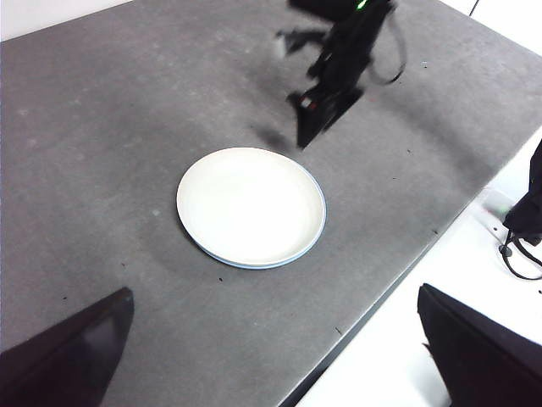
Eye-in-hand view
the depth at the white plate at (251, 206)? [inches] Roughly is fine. That's 22 in.
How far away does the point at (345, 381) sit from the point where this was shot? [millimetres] It's 440 mm away.
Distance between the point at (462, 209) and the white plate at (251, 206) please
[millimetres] Around 330 mm, point to point.
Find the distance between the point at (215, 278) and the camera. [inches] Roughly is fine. 19 in, roughly.
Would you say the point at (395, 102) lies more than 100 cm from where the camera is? no
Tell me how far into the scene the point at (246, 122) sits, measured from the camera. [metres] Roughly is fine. Approximately 0.66 m.
